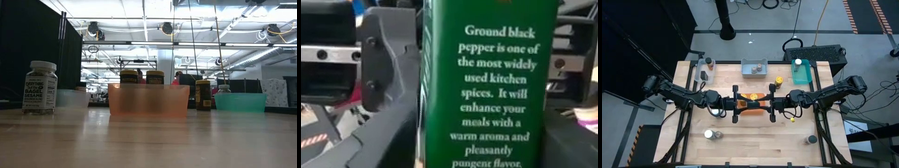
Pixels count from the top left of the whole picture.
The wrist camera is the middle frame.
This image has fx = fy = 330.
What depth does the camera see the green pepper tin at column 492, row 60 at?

It's roughly 7.6 cm from the lens.

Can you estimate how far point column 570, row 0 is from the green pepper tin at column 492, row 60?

108.4 cm

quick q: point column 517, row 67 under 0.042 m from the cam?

no

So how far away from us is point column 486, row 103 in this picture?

Roughly 7.9 cm.

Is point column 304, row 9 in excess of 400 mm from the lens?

no

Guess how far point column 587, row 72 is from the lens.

That's 20.6 cm.

